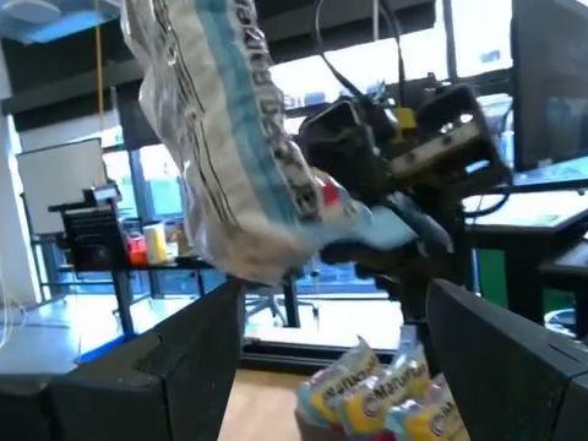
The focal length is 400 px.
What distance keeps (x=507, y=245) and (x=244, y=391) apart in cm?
62.7

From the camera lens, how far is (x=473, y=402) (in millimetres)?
81

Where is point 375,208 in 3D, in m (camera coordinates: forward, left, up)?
(0.203, -0.042, 0.006)

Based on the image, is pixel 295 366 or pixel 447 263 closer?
pixel 447 263

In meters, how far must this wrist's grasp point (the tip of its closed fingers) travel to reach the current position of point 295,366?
0.569

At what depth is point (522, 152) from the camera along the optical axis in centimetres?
57.5

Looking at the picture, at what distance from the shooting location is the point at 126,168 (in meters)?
3.479

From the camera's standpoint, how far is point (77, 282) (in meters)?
3.971

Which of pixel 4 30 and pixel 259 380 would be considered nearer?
pixel 259 380

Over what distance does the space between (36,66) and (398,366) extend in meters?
4.225

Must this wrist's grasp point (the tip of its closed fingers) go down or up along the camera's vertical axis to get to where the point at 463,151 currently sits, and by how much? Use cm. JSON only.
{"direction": "up", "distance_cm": 5.5}

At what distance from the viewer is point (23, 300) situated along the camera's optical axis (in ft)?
12.781

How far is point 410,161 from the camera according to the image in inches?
8.39

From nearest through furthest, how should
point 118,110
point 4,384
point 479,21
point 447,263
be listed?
point 4,384, point 447,263, point 479,21, point 118,110

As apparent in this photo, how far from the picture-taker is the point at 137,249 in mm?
2312

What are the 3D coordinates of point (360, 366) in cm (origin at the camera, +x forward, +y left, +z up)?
(41.4, -7.0, -15.4)

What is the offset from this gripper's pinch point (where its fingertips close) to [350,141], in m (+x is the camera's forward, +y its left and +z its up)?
(0.107, -0.020, 0.063)

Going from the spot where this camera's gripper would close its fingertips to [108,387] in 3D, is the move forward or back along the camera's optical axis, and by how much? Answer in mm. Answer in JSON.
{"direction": "back", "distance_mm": 64}

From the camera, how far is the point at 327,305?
2.957 m

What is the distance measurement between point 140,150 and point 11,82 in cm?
139.9

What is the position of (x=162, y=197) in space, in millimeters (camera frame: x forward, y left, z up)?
(3453, 1143, 197)

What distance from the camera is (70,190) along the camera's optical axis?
2884mm

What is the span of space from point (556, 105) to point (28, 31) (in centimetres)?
334.9

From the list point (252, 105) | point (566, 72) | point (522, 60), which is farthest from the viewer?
point (566, 72)

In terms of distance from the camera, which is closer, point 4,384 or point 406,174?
point 4,384

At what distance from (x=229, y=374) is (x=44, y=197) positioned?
344.5 centimetres

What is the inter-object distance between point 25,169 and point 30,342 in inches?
54.78
